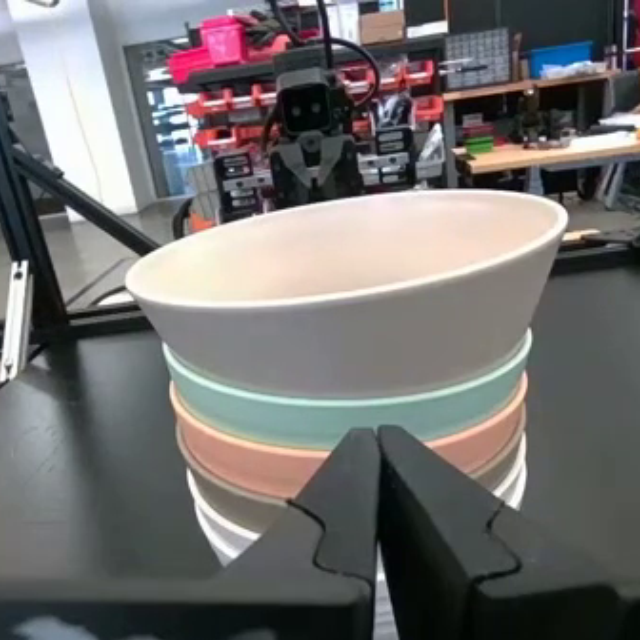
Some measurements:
Distance of the top bowl near (x=359, y=296) from the gripper fingertips? Tell me briefly.
Answer:
7.6 cm in a straight line.
What's the remaining forward stroke to the mint green bowl near (x=292, y=421)? Tell me briefly.
Answer:
That'd be 8.7 cm.
Are you pointing at the mint green bowl near (x=292, y=421) closely enough that the miss is under 3.1 cm? (yes/no)
Answer:
No
